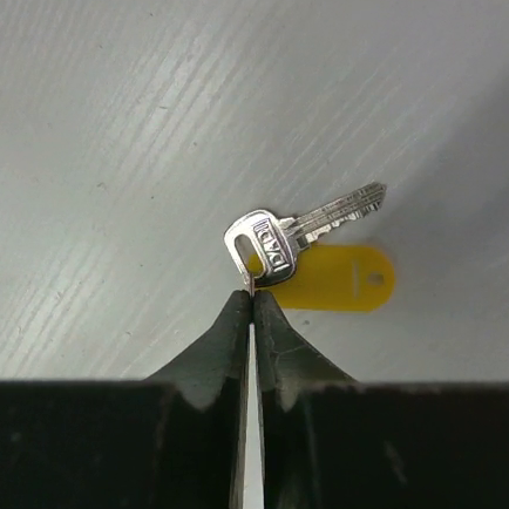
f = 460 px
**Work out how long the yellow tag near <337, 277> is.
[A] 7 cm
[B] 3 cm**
B

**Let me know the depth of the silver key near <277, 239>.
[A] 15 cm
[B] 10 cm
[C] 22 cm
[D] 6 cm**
A

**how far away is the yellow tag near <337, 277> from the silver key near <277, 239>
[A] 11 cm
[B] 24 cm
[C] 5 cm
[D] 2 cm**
D

